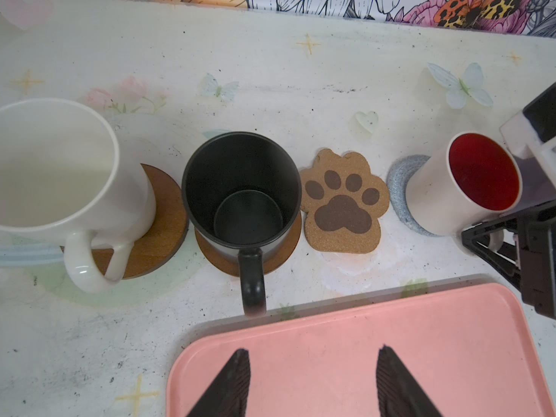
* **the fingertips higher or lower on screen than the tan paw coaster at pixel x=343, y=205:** lower
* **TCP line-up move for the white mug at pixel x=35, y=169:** 7.7 inches left / 1.5 inches up
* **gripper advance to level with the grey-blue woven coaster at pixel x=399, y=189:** 9.3 inches
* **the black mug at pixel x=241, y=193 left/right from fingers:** 3.0 inches left
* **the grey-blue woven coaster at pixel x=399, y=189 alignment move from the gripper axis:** 4.1 inches right / 0.9 inches down
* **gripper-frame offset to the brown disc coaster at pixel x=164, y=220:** 5.8 inches left / 1.0 inches down / 6.3 inches forward
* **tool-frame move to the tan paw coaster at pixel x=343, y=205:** 1.3 inches right / 1.2 inches down / 8.3 inches forward
